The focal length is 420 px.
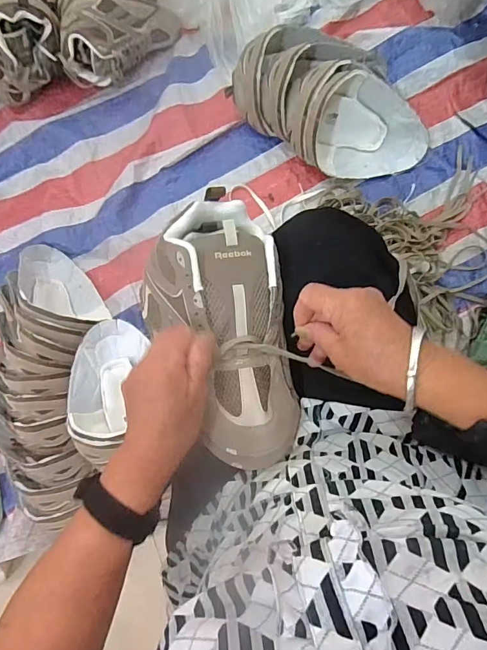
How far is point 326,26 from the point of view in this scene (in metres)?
0.861

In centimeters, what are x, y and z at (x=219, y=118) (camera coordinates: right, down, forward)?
(-5.0, -43.0, 89.9)

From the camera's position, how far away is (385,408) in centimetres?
38.3

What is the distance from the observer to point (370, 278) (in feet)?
1.405

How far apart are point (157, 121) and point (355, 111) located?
392mm

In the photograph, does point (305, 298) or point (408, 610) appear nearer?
point (408, 610)

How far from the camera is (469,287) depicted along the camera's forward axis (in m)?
0.773

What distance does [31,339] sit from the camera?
720 mm

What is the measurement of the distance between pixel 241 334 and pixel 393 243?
511 mm

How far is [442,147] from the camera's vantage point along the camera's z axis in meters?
0.829

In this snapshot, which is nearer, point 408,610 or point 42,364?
point 408,610

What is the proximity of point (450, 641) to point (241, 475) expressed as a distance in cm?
22.9

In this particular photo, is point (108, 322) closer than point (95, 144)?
Yes

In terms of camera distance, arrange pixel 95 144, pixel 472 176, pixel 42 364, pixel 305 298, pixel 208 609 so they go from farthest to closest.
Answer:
pixel 95 144 > pixel 472 176 > pixel 42 364 > pixel 305 298 > pixel 208 609

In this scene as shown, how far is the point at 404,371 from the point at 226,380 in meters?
0.156

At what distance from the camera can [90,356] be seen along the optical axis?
0.745 metres

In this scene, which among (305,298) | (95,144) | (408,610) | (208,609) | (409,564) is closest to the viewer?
(408,610)

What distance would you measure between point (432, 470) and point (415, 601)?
0.522ft

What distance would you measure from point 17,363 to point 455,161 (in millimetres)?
875

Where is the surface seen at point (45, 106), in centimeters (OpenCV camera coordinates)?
(-45.2, -49.8, 98.7)

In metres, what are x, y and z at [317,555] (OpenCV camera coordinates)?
(0.042, 0.132, 0.234)

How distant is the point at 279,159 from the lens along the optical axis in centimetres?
86.5

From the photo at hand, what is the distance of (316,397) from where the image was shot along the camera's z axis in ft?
1.388
